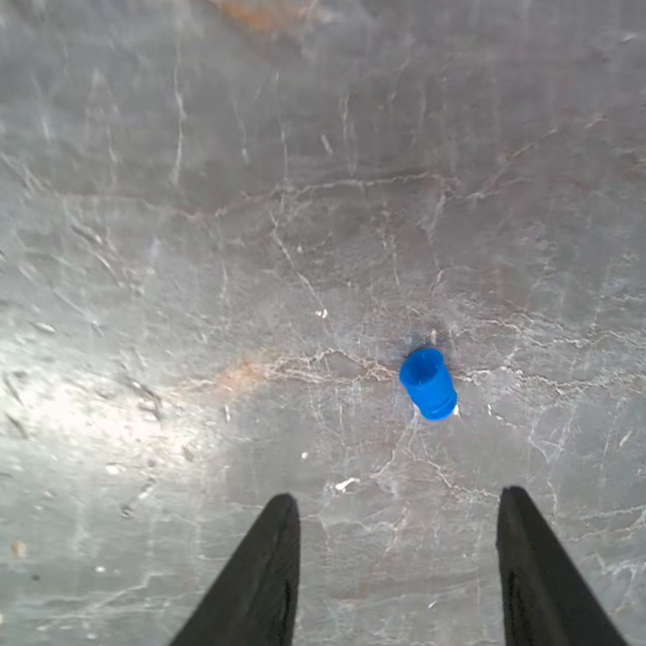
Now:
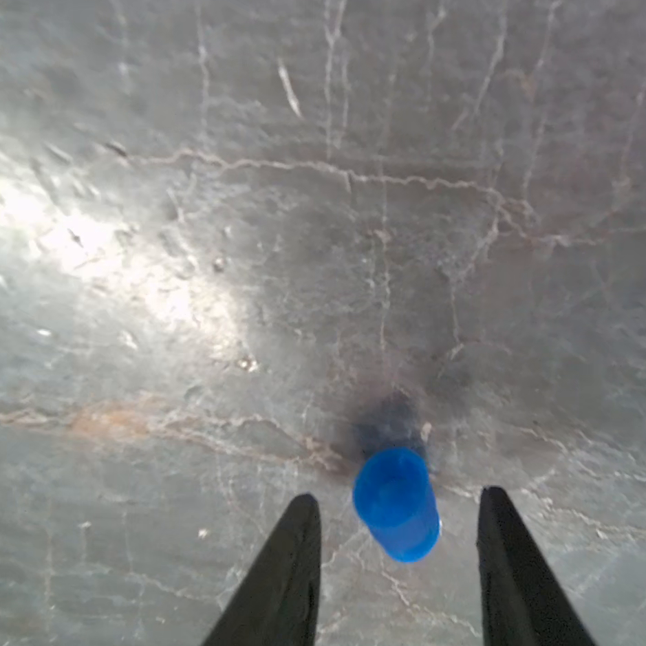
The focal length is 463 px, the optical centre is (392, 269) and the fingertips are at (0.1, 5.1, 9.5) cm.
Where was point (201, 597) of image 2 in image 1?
[307, 517]
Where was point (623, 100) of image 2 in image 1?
[488, 116]
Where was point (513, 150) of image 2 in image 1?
[442, 152]
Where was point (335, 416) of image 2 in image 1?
[378, 338]
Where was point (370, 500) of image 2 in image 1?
[415, 385]
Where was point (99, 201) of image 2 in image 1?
[233, 226]
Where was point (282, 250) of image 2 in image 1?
[333, 234]
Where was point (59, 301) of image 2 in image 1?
[210, 294]
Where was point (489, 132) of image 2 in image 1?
[428, 145]
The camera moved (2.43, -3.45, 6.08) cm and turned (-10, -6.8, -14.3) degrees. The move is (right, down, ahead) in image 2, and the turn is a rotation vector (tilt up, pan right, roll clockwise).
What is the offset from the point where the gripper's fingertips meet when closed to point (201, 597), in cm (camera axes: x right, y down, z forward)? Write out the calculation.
Same point in image 1: (307, 517)
Lens distortion: small
With the camera's turn undone = (307, 517) rotated by (10, 6.8, 14.3) degrees = (323, 399)
Disparity in y = 399 − 597 = -198 px
Pixels from centre = 399 − 269 = 130 px
Depth = (focal length × move down − pixels from centre × move ahead) ÷ disparity = (463 × (-3.45) − 130 × 6.08) ÷ (-198) = (-1597.35 − 790.4) ÷ (-198) = -2387.75 ÷ (-198) = 12.1 cm
Right of the camera ≈ -5.0 cm
Down from the camera ≈ 8.0 cm
From the fingertips = (right, down, depth) − fingertips = (-5.0, 8.0, 12.1) − (0.1, 5.1, 9.5) = (-5.1, 2.9, 2.6) cm
Is that point where the fingertips would close? no
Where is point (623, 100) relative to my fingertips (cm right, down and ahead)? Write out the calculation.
Same point in image 1: (488, 116)
Lens distortion: small, but non-square pixels can throw off triangulation
Estimated depth ≈ 7.7 cm
Right of the camera ≈ 3.8 cm
Down from the camera ≈ -2.6 cm
From the fingertips = (right, down, depth) − fingertips = (3.8, -2.6, 7.7) − (0.1, 5.1, 9.5) = (3.7, -7.7, -1.8) cm
Is that point where the fingertips would close? no
